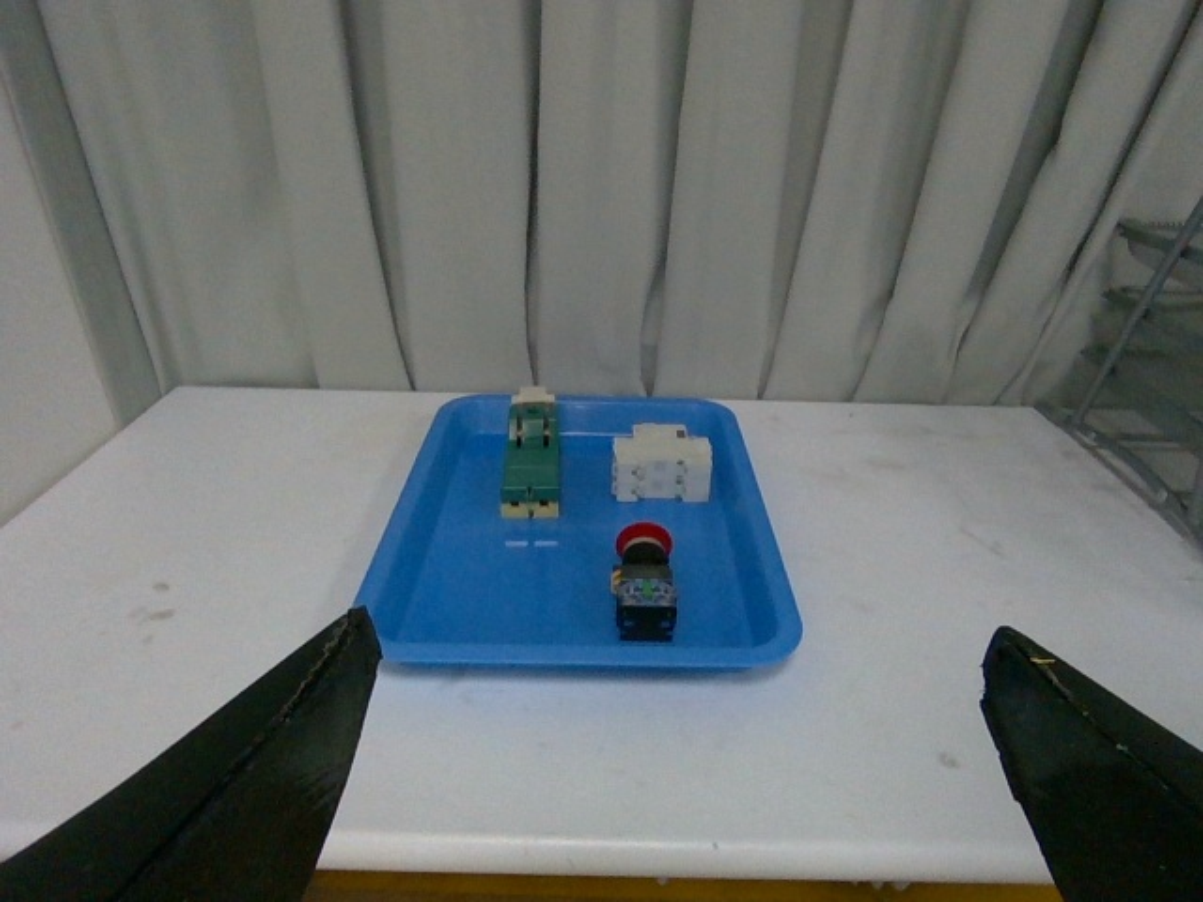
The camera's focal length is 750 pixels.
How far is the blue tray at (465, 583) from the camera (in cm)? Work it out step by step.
True size ≈ 26.1 cm
Edge pixels: (385, 529), (772, 535)
Size in pixels = √((772 − 385)² + (535 − 529)²) = 387 px
Distance from the camera = focal length × true size ÷ size in pixels = 750 × 26.1 ÷ 387 = 50.6 cm
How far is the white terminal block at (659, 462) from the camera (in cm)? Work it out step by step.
True size ≈ 7.6 cm
Edge pixels: (613, 462), (711, 462)
Size in pixels = 711 − 613 = 98 px
Distance from the camera = focal length × true size ÷ size in pixels = 750 × 7.6 ÷ 98 = 58.2 cm
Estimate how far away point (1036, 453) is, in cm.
68.1
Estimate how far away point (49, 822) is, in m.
0.36
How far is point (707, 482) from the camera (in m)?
0.59
